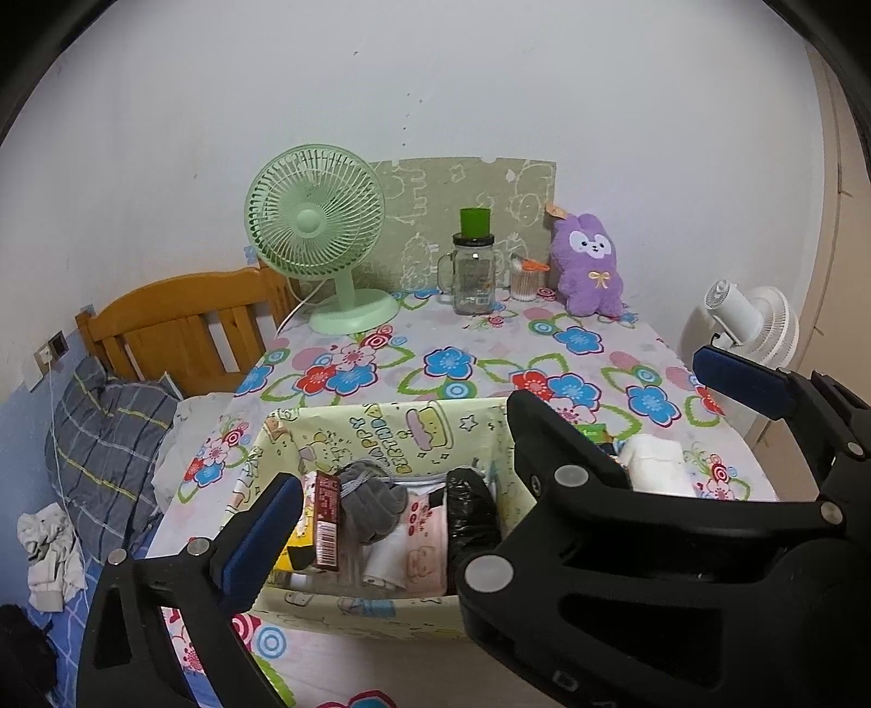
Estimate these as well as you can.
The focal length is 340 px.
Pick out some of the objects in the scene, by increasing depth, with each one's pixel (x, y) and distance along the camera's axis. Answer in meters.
yellow and brown box: [312, 544]; 0.191 m
gray cloth bundle: [372, 505]; 0.237 m
pink pouch: [424, 515]; 0.242 m
yellow storage bin: [427, 438]; 0.263 m
green electric fan: [314, 212]; 0.394 m
glass jar: [467, 273]; 0.546 m
purple plush toy: [590, 282]; 0.551 m
cotton swab container: [527, 275]; 0.603 m

